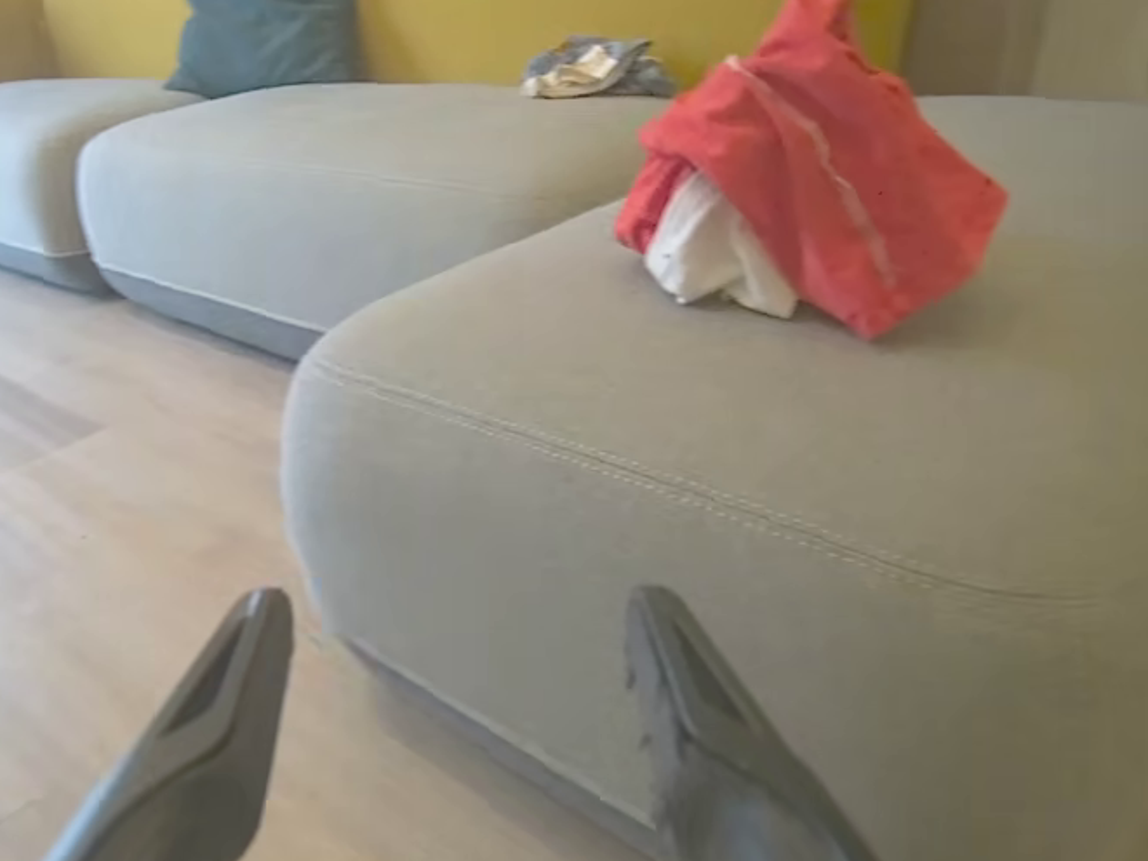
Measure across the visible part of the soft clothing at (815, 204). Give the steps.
True span ≈ 17.3 cm
Opposite edges: (704, 81), (912, 311)
Span in pixels = √((912 - 704)² + (311 - 81)²) = 310 px
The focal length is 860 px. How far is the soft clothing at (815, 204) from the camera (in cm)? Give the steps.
Distance = focal length · true span / span in pixels = 860 · 17.3 / 310 = 48.0 cm
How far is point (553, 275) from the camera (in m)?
0.604
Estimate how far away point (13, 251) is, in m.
1.817
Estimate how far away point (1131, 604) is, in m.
0.347
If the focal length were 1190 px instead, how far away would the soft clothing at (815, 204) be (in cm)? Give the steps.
Distance = focal length · true span / span in pixels = 1190 · 17.3 / 310 = 66.4 cm
